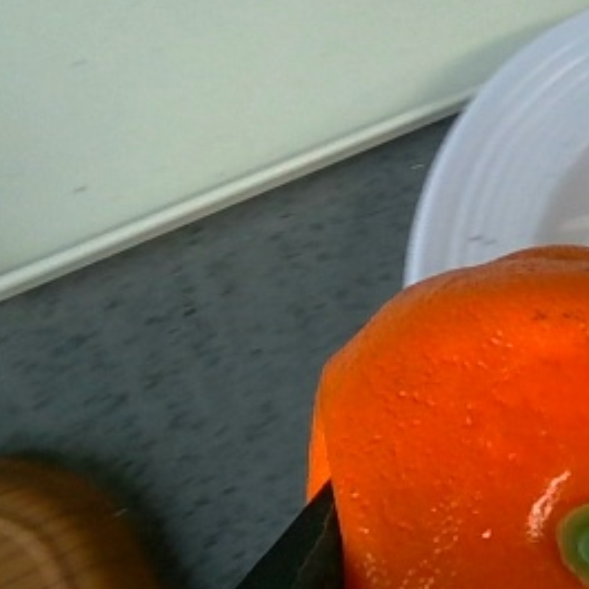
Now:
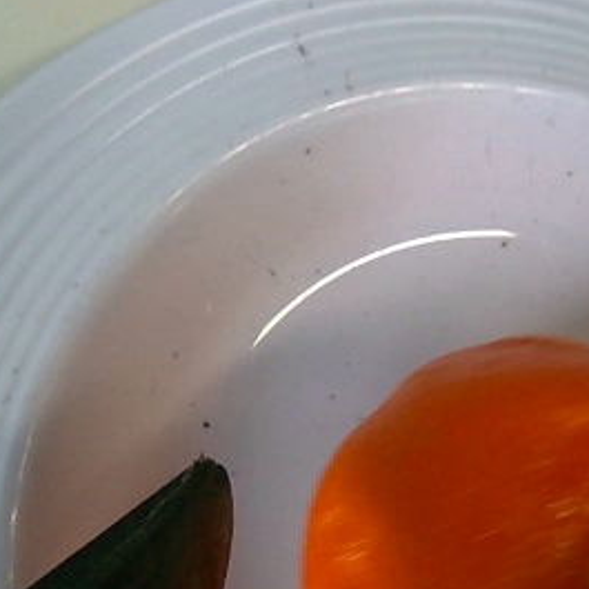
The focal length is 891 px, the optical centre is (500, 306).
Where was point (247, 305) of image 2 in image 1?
out of view
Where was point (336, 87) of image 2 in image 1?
out of view
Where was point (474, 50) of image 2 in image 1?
out of view
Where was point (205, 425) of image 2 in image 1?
out of view
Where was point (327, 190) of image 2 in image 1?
out of view
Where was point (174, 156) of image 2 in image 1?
out of view
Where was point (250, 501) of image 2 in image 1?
out of view
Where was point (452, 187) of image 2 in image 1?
out of view
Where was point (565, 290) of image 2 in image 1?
out of view
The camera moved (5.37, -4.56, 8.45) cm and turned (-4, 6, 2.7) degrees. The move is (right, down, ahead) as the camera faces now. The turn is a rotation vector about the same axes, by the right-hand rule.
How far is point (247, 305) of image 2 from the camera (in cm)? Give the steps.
In image 1: out of view, so can't triangulate
Depth by eye ≈ 16.3 cm
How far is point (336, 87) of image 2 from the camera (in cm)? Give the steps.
In image 1: out of view, so can't triangulate
Depth by eye ≈ 16.2 cm
